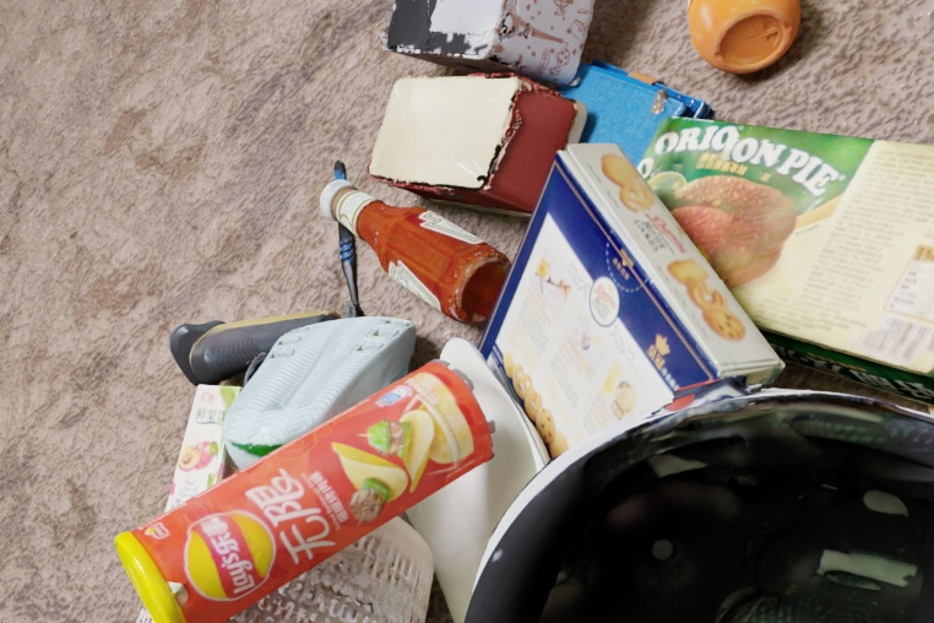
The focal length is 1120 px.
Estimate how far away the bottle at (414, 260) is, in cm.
86.1
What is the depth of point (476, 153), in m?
0.77
